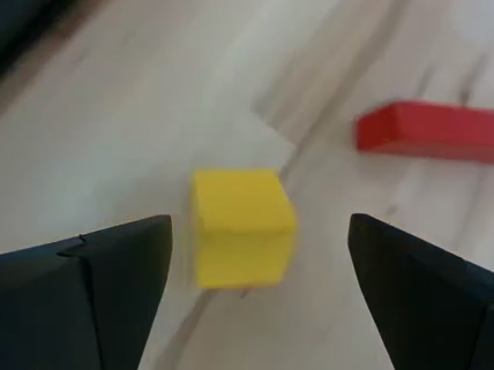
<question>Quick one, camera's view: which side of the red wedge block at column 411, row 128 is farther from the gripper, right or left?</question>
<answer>right</answer>
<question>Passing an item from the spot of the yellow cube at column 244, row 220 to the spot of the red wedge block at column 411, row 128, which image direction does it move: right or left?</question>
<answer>right</answer>
